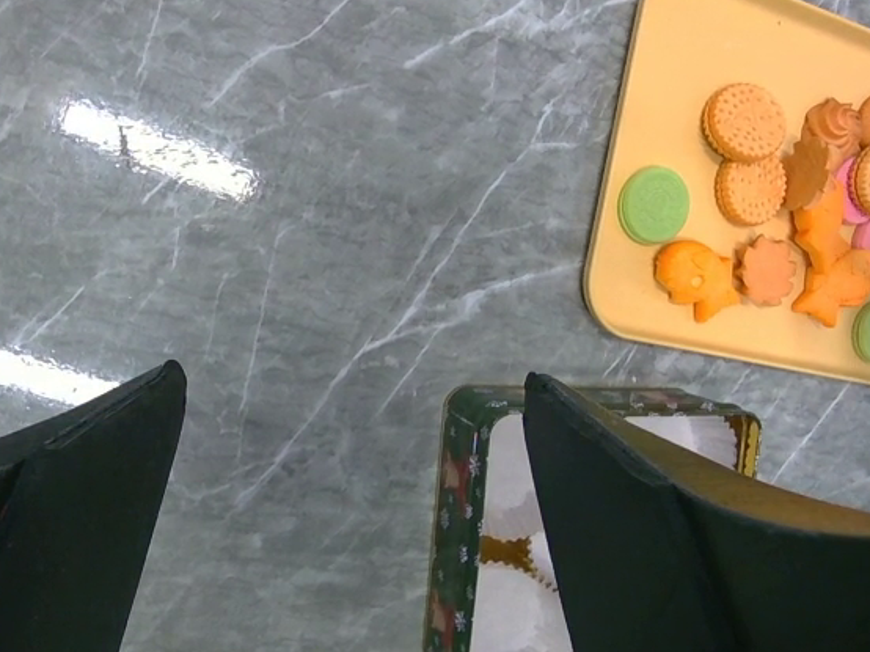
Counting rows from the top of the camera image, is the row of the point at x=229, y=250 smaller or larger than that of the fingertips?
smaller
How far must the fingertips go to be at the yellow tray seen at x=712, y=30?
357 mm
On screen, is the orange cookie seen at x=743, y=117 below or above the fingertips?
above
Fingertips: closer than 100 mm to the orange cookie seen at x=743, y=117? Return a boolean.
false
